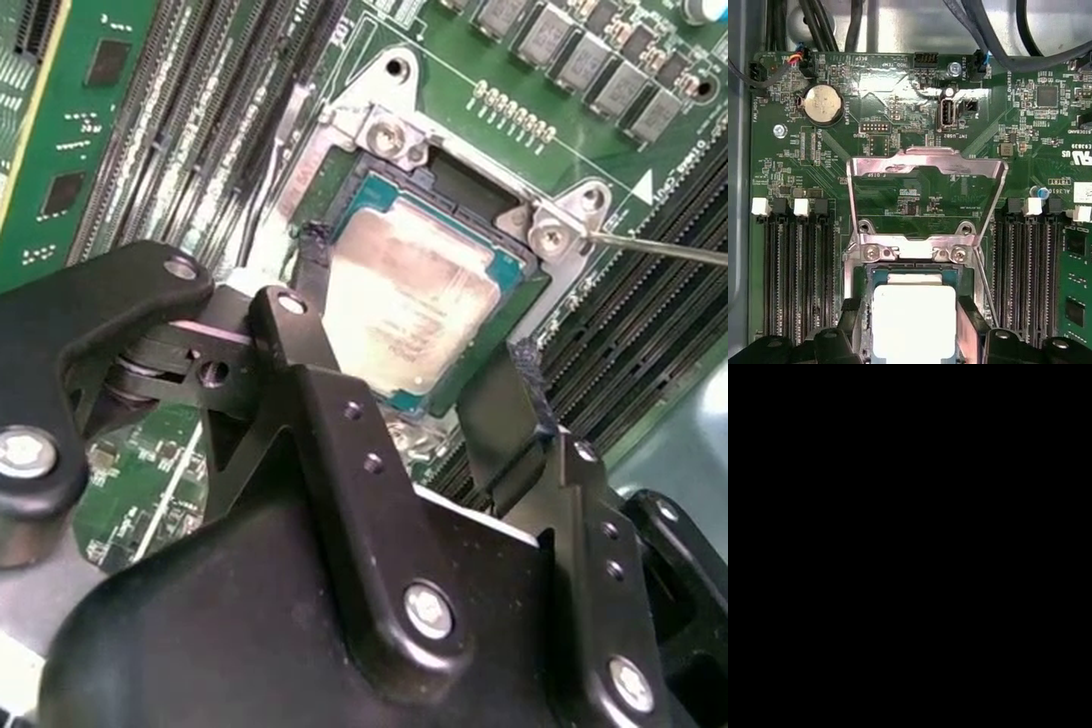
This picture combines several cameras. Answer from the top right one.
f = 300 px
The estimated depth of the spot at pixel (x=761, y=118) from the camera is 0.159 meters.
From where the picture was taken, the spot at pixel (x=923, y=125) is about 0.166 meters away.
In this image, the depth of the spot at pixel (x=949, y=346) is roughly 0.157 meters.
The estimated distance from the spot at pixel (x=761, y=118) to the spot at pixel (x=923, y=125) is 0.088 meters.
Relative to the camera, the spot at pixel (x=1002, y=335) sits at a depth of 0.105 meters.
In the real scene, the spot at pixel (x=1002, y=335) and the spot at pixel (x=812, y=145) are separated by 0.125 meters, point to point.
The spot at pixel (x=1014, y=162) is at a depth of 0.169 meters.
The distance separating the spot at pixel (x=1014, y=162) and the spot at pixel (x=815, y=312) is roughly 0.136 meters.
